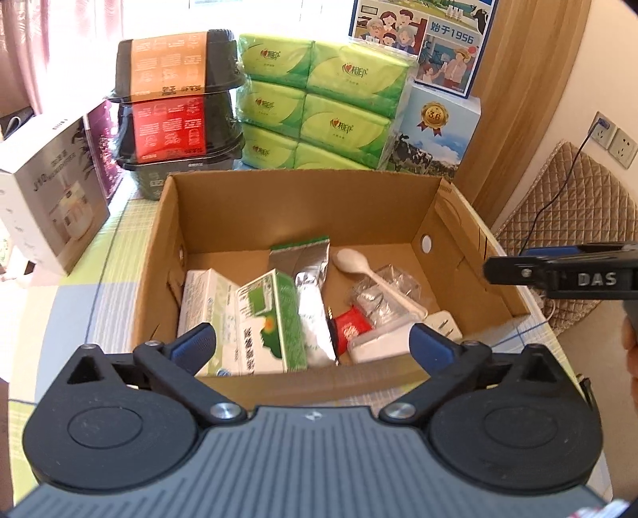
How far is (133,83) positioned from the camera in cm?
28.3

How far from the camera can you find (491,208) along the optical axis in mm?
903

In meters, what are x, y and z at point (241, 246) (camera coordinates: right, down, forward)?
(-0.094, -0.009, 0.385)

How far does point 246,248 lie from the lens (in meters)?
0.39

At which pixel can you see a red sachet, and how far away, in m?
[351,326], 0.318 m

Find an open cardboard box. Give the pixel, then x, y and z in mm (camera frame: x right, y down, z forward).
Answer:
(291,199), at (-25, -63, 340)

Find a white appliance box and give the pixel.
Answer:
(48, 199)

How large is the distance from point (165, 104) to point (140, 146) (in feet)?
0.22

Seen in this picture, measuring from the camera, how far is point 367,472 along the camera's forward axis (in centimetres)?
4.2

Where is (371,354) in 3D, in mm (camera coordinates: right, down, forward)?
(62, 107, 301)

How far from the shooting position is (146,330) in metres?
0.18

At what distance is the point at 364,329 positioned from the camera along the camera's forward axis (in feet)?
1.05

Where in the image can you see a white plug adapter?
(442, 324)

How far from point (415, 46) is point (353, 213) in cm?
30.2

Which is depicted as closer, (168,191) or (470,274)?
(168,191)

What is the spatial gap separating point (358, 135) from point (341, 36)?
0.533ft

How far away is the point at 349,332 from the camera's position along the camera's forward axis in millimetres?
314

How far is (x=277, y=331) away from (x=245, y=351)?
3.5 cm

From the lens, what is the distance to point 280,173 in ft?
1.02

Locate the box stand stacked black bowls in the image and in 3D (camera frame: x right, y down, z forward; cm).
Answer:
(179, 107), at (-17.7, -19.3, 33.2)

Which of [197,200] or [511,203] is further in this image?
[511,203]

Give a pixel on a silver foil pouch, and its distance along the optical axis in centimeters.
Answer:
(307, 295), 29.4 centimeters

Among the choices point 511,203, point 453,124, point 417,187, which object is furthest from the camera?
point 511,203
